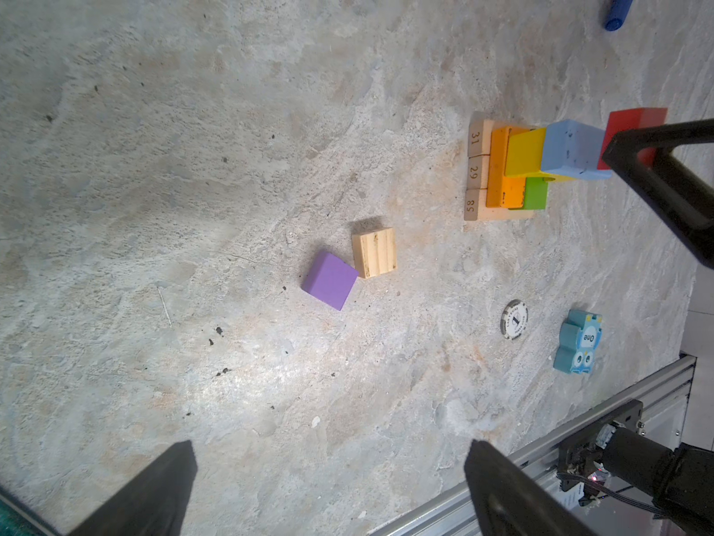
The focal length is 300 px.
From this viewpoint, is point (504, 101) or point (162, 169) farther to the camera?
point (504, 101)

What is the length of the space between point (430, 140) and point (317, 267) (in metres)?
0.137

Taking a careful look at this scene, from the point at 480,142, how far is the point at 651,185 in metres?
0.115

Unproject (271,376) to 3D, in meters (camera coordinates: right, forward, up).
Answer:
(-0.063, 0.207, -0.073)

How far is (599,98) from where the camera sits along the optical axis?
357 millimetres

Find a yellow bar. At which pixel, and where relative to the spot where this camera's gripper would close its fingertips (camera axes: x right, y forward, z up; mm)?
[525, 150], offset (132, 149, 136)

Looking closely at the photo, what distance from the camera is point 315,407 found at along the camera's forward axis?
0.228m

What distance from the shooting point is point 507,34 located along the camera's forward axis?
278 millimetres

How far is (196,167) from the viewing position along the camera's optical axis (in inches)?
6.70

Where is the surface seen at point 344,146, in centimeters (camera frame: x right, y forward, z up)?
(-1.0, 21.6, 7.9)

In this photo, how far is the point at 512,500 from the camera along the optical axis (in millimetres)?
72

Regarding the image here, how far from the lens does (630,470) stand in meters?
0.409

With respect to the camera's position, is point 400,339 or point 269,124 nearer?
point 269,124

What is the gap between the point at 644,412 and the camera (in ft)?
1.697

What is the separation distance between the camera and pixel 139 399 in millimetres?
167

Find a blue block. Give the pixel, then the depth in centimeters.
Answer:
[574, 152], 21.9 centimeters

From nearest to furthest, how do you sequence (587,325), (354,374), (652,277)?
(354,374) < (587,325) < (652,277)

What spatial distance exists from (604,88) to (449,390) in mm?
344

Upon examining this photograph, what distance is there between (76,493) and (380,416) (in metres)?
0.214
